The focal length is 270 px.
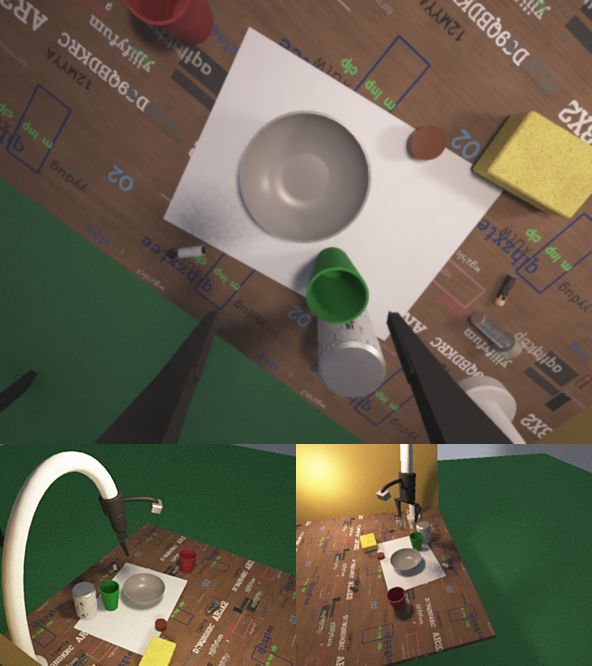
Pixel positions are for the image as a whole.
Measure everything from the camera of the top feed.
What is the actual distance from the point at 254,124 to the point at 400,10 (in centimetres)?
20.8

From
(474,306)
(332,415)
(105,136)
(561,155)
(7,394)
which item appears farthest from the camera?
(7,394)

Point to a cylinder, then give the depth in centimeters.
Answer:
(426, 142), 31.8 centimeters

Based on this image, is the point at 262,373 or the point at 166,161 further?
the point at 262,373

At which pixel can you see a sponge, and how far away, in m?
(538, 164), 0.298 m

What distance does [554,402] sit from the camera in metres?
0.416

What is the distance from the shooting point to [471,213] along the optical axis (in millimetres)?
354

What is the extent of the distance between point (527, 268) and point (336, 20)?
403 millimetres

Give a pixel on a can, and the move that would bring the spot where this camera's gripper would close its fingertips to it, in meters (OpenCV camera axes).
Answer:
(349, 357), offset (0.055, 0.096, 0.148)

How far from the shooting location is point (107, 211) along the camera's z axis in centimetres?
39.0

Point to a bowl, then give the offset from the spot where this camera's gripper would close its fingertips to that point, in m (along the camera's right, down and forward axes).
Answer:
[305,176], offset (0.009, -0.108, 0.210)

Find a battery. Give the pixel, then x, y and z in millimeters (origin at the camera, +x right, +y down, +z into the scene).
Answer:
(186,252), at (-154, 42, 382)

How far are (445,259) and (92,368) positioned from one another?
190.0 cm

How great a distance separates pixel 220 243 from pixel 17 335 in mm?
1871

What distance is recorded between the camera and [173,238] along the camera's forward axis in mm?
393

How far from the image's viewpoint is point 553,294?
375mm

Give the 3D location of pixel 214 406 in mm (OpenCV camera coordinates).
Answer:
(-454, 1022, 1506)

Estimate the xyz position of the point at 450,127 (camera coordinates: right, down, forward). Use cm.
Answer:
(18.8, -11.5, 33.3)

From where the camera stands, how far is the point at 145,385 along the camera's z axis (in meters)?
1.502

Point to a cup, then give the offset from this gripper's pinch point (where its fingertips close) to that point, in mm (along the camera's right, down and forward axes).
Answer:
[336,287], offset (50, 38, 217)

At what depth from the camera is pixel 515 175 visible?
11.91 inches

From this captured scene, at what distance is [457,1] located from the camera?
0.301m

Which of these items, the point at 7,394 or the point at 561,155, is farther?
the point at 7,394
